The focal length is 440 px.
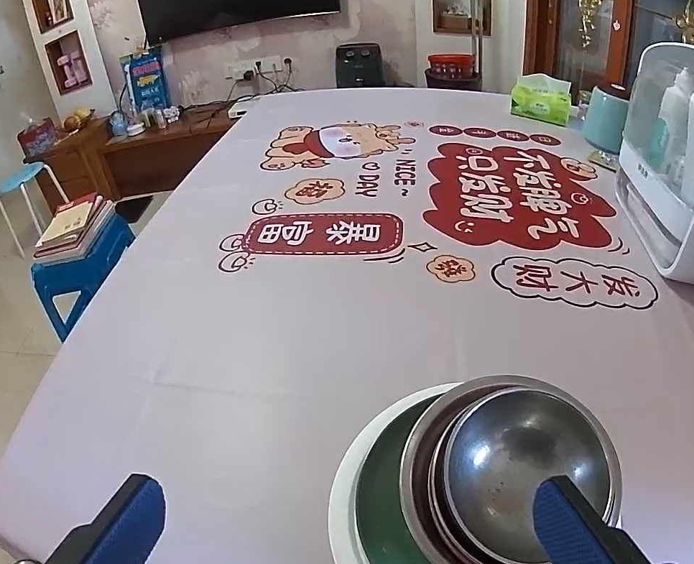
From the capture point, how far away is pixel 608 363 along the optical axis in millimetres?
384

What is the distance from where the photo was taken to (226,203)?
671mm

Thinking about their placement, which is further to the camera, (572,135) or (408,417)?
(572,135)

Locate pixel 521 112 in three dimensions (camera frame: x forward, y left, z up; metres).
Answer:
(0.888, -0.383, 0.392)

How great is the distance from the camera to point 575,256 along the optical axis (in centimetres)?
51.4

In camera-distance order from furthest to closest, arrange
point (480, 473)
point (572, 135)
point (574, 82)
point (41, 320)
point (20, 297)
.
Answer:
point (20, 297)
point (41, 320)
point (574, 82)
point (572, 135)
point (480, 473)

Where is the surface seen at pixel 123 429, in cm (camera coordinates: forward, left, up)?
(37.2, 21.8, -13.5)

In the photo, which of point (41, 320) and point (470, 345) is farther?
point (41, 320)

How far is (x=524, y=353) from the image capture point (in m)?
0.405

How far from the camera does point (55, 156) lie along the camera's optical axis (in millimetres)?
2058

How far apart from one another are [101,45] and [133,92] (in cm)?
41.9

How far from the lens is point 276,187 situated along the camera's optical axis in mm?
691

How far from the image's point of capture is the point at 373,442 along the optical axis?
0.311m

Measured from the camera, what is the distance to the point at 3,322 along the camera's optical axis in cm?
172.0

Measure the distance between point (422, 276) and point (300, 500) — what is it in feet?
0.932

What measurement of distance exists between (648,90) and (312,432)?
64.2 centimetres

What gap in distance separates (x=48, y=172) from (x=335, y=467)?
2.556m
